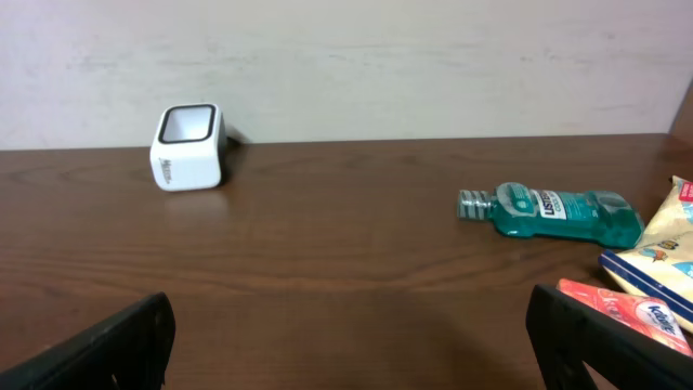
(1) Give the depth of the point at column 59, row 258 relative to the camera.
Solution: Approximately 37.9 centimeters
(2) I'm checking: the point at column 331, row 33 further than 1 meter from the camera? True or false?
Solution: False
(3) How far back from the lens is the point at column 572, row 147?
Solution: Approximately 55.8 centimeters
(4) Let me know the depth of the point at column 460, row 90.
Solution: Approximately 57.2 centimeters
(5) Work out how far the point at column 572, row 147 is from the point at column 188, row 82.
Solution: Approximately 63.0 centimeters
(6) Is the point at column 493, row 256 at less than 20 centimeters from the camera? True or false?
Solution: False
